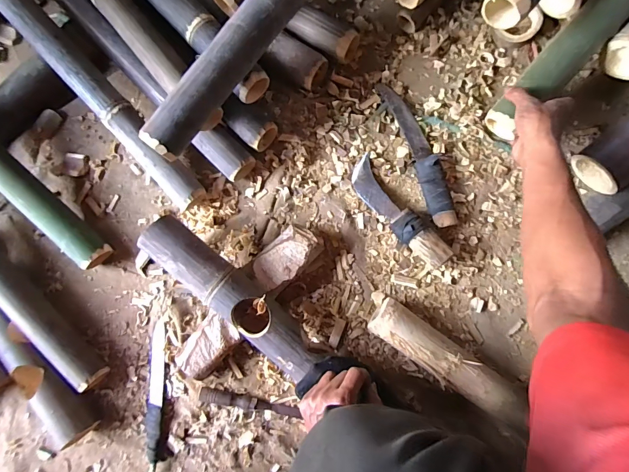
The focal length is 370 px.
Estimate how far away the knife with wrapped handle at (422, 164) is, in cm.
66.3
